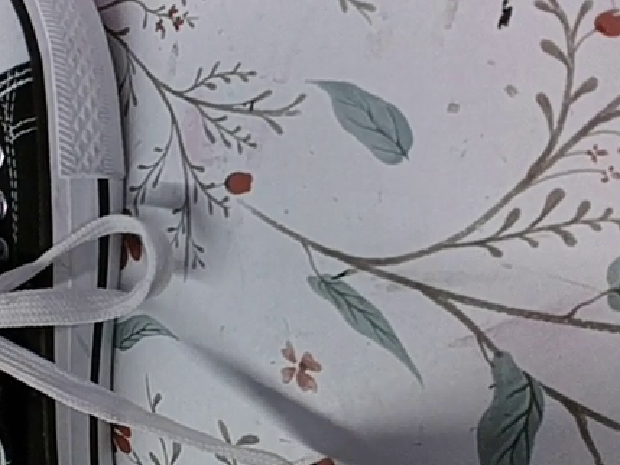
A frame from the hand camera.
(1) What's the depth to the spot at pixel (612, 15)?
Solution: 70mm
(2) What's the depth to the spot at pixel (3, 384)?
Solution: 121mm
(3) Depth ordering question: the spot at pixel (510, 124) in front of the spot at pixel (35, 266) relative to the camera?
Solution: yes
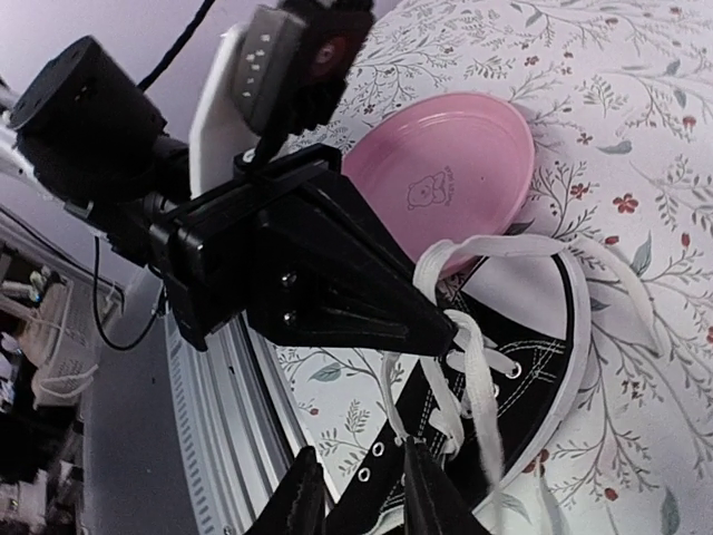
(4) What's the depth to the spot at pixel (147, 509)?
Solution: 348mm
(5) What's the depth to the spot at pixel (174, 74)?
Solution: 569mm
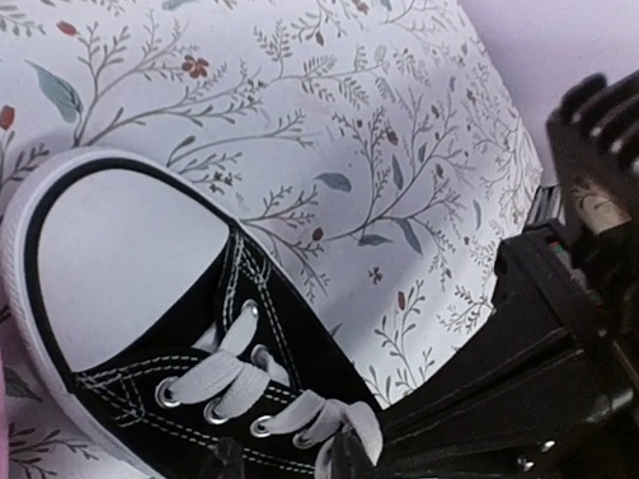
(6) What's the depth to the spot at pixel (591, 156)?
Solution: 65mm
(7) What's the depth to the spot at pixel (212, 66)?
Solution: 192mm
